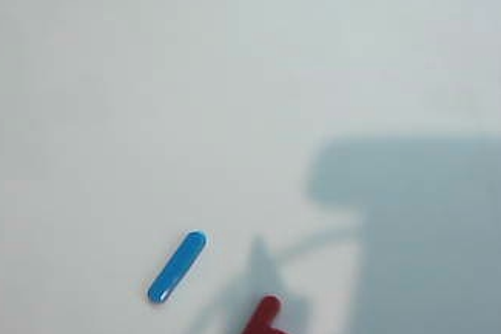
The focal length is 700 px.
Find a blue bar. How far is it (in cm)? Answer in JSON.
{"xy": [182, 259], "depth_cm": 27.6}
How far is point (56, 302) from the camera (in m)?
0.287
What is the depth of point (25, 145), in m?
0.316
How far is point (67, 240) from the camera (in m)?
0.295
